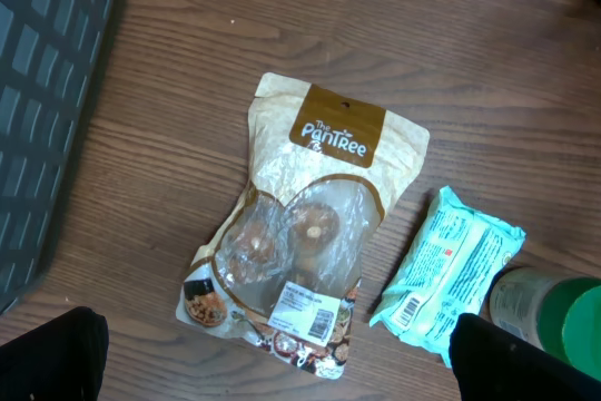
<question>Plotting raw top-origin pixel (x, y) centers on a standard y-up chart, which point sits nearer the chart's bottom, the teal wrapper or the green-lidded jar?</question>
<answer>The teal wrapper</answer>
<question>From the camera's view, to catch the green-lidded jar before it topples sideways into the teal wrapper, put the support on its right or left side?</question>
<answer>Left</answer>
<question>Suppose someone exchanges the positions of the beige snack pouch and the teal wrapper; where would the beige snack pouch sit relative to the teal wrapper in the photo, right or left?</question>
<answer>Right</answer>
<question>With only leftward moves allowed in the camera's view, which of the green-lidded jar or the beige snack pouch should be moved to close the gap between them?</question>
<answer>The green-lidded jar</answer>
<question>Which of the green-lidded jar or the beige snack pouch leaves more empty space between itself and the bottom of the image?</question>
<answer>The beige snack pouch</answer>
